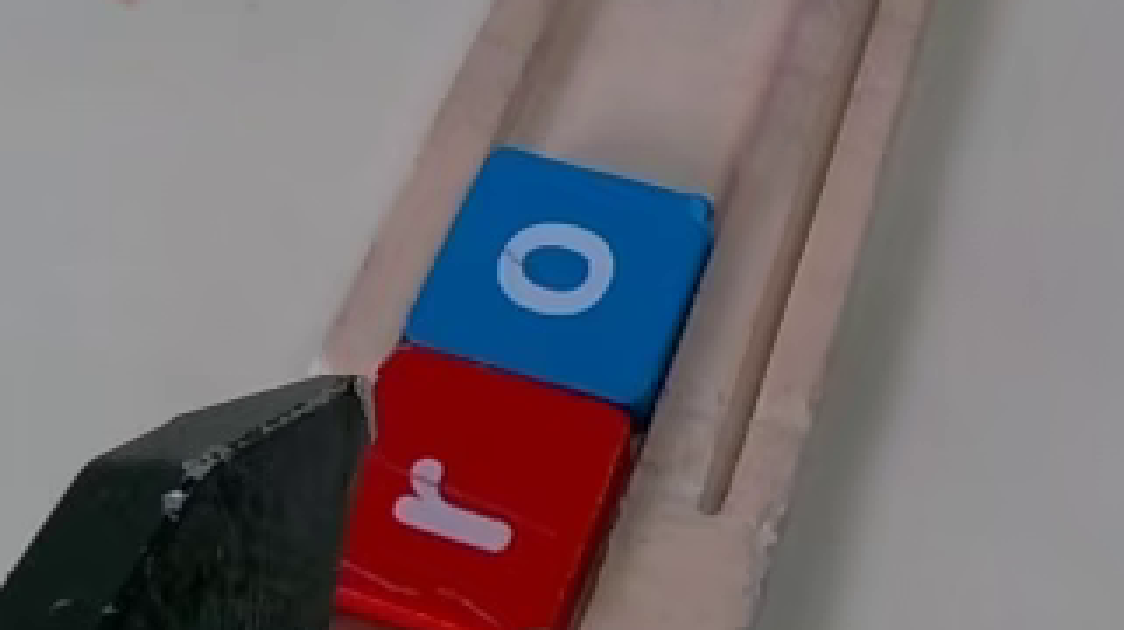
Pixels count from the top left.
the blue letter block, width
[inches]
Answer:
1.2
